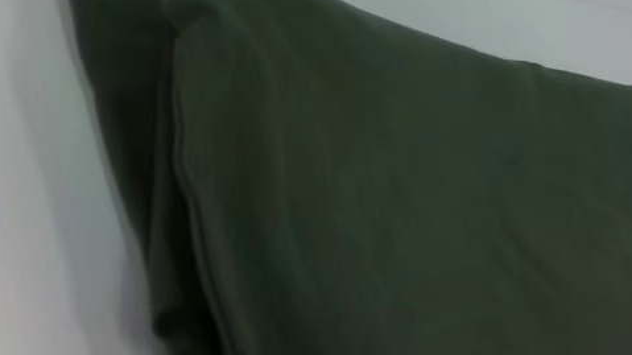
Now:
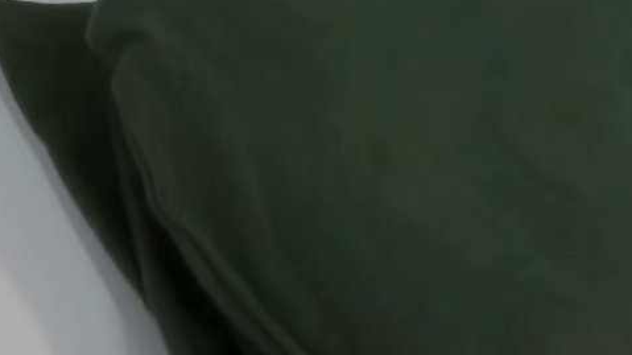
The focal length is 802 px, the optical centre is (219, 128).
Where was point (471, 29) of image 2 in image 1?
[507, 146]
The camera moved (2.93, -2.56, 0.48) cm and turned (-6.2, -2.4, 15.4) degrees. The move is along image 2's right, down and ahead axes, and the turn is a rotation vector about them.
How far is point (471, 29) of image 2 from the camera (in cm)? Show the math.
In image 1: (507, 146)
Lens distortion: small
Without the rotation = (507, 146) rotated by (6.2, 2.4, -15.4) degrees = (530, -24)
Disparity in x = 530 - 471 = 59 px
Pixels from centre = 530 - 219 = 311 px
Depth = (focal length · move right - pixels from centre · move ahead) / disparity = (802 · 2.93 - 311 · 0.48) / 59 = (2349.86 - 149.28) / 59 = 2200.58 / 59 = 37.3 cm
